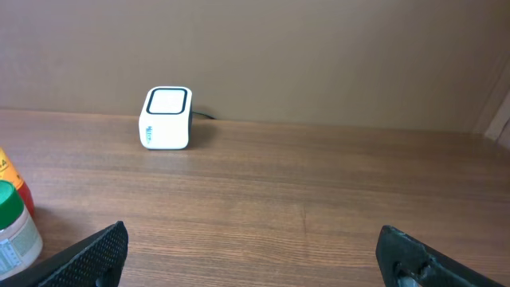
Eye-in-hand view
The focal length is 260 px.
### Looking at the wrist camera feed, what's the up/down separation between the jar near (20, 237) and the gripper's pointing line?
Down: 0.107 m.

